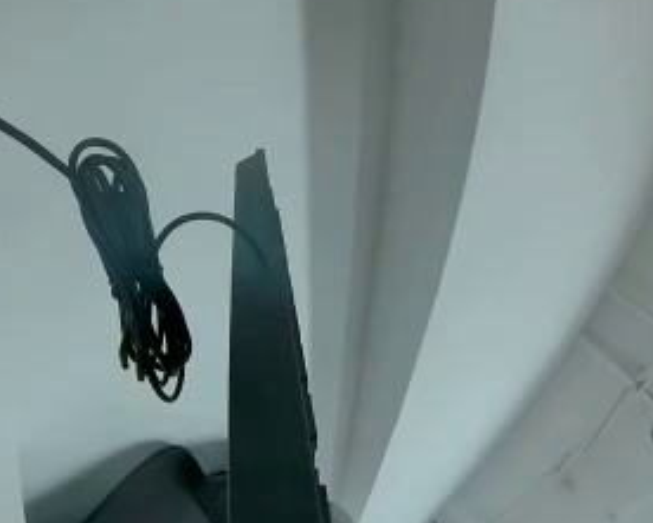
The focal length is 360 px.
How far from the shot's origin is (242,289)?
0.148 meters

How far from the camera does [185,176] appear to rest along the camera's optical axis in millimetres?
399

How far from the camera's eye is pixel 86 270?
36.6 centimetres

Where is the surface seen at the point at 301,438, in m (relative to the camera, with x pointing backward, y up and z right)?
(-0.102, -0.055, -0.007)

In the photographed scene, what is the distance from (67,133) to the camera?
0.300 m

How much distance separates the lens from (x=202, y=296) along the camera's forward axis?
0.484 m

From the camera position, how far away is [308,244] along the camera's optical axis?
55.5 cm

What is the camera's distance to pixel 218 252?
47.1cm

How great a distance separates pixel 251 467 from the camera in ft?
0.309

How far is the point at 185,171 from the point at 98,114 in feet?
0.366

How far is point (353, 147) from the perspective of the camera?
0.517m

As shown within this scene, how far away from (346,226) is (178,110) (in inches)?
11.92

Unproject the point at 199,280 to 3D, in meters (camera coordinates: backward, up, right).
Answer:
(-0.471, -0.020, -0.170)

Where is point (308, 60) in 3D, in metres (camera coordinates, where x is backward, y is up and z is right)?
(-0.416, 0.234, -0.017)
